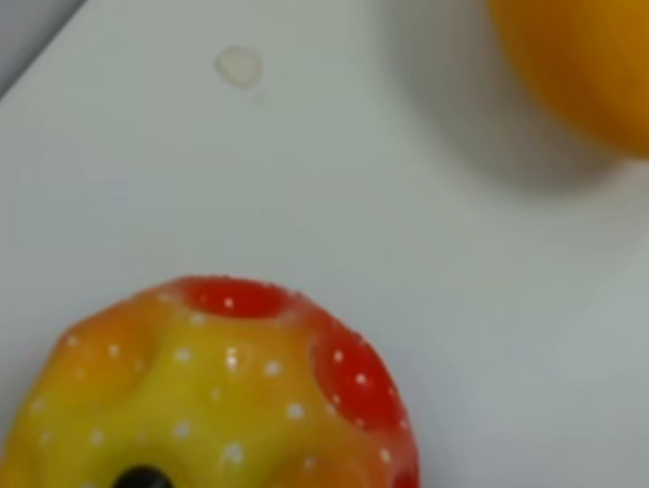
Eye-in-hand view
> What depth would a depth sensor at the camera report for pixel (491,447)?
18.8 cm
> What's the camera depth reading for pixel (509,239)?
19.8 cm
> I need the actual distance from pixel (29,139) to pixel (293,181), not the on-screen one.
5.2 cm
